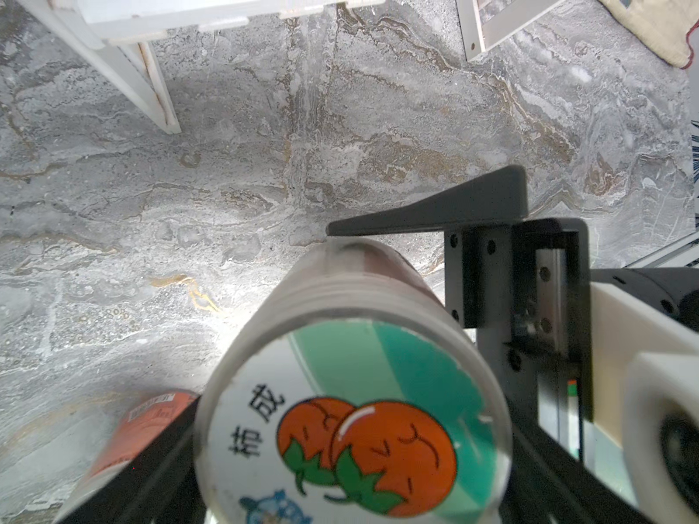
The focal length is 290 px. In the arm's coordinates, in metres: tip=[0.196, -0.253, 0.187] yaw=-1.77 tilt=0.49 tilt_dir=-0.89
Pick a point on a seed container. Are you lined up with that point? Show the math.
Seed container: pixel (348, 422)
Where the gripper would land: (352, 411)
Gap right in the picture ~ -0.011 m
Gap up in the picture ~ 0.019 m (measured in the arm's xy plane; from this camera angle, the point appears below the landing spot)
Picture right, in the arm's axes = (cos(yaw), sin(yaw)) = (cos(-1.77), sin(-1.77)) = (-0.198, -0.980)
Picture up, in the arm's axes = (-sin(yaw), cos(yaw)) = (0.980, -0.198)
Move = gap right * picture right + gap up * picture up = -0.011 * (-0.198, -0.980) + 0.019 * (0.980, -0.198) = (0.021, 0.007) m
Target = tip + move = (0.196, -0.253) + (0.021, 0.007) = (0.217, -0.246) m
Length of the move = sqrt(0.021**2 + 0.007**2) = 0.022 m
Lined up (within 0.02 m)? 0.022 >= 0.02, so no
